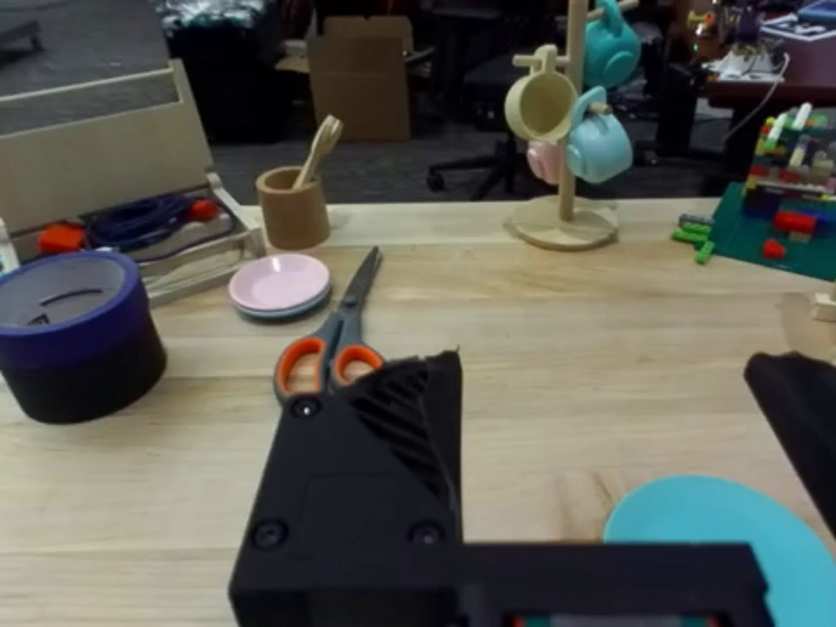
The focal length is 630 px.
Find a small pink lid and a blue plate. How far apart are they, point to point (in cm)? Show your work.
Small pink lid: at (283, 281), depth: about 52.5 cm
Blue plate: at (688, 507), depth: about 34.5 cm
Difference across the image: about 30.3 cm
Depth difference = 52.5 - 34.5 = 18.0 cm
Distance = sqrt(difference across the image^2 + depth difference^2) = sqrt(30.3^2 + 18.0^2) = 35.2 cm
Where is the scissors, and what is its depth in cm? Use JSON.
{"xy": [337, 347], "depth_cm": 45.5}
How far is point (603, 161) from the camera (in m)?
0.518
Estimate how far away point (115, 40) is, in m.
4.179
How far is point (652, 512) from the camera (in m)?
0.342
